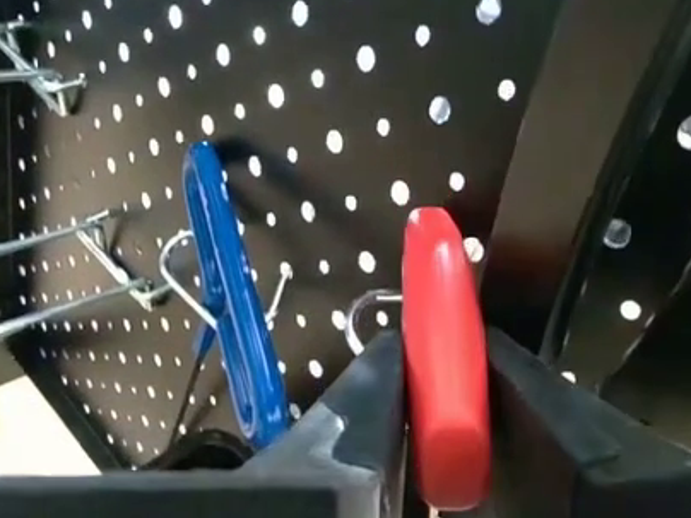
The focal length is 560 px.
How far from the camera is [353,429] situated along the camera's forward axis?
6.7 centimetres

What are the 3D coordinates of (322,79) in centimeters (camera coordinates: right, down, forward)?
(-0.6, -5.0, 15.5)

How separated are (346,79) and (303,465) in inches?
4.47

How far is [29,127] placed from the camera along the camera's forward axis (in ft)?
0.92

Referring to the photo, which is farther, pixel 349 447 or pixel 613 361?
pixel 613 361

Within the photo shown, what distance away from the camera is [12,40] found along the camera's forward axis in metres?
0.25

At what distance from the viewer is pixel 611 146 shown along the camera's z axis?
0.08 metres

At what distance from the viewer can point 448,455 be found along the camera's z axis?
0.08 meters

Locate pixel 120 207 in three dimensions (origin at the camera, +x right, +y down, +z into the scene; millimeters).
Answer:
(-96, -22, 246)

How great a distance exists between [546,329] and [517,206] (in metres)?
0.02

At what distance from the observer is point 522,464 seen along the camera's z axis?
2.91 inches

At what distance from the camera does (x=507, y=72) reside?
11.9 centimetres

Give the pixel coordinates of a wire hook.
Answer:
[351, 322]

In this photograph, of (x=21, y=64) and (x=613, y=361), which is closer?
(x=613, y=361)

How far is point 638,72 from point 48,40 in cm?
24.5

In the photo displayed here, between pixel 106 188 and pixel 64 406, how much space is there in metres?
0.18

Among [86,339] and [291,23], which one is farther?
[86,339]

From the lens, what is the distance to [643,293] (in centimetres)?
11.0
